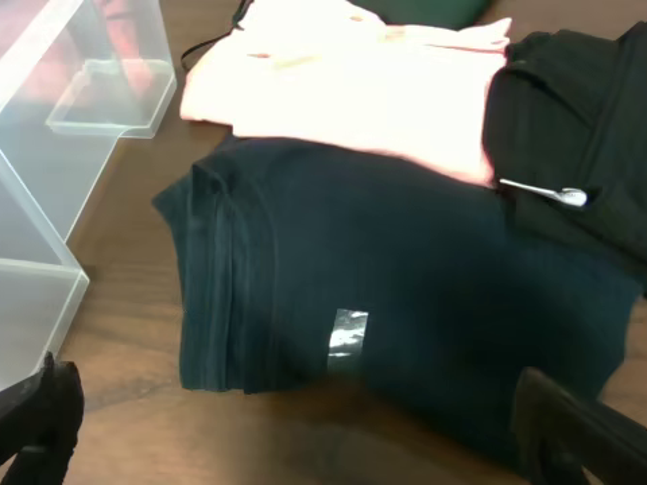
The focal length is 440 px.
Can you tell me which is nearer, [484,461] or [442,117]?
[484,461]

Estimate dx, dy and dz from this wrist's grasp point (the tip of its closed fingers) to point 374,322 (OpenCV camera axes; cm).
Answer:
(2.5, -0.4, 7.2)

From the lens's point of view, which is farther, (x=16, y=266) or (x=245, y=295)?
(x=16, y=266)

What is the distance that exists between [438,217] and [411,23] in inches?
6.64

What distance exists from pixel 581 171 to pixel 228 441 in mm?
192

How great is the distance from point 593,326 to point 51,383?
0.570ft

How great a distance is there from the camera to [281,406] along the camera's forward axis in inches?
7.29

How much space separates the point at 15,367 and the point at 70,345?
27mm

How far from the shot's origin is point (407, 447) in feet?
0.575

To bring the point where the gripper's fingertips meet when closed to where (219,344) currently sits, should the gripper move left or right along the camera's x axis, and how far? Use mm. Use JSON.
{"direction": "left", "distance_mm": 36}

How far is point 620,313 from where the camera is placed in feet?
0.555

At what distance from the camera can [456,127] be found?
22.1cm

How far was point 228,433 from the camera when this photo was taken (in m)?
0.180

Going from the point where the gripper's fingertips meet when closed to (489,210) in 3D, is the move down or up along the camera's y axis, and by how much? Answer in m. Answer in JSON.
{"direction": "up", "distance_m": 0.048}

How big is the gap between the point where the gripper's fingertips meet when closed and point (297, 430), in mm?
95

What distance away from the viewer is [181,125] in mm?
279

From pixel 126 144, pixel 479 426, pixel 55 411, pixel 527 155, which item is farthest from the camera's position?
pixel 126 144

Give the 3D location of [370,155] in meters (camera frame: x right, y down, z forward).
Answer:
(0.023, -0.043, 0.219)

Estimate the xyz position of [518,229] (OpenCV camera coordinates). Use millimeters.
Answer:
(80, -5, 186)

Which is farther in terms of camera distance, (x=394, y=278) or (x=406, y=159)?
(x=406, y=159)

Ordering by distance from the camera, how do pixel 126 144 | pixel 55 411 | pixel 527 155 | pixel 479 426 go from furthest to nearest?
pixel 126 144 > pixel 527 155 > pixel 479 426 > pixel 55 411

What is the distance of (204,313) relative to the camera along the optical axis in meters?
0.179

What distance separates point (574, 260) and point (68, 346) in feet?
0.746

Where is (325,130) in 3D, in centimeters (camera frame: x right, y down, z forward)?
(0.1, -5.8, 22.7)

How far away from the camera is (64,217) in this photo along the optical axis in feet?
0.775

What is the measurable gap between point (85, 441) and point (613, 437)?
0.624 ft

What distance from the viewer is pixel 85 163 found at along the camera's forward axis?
25.6cm
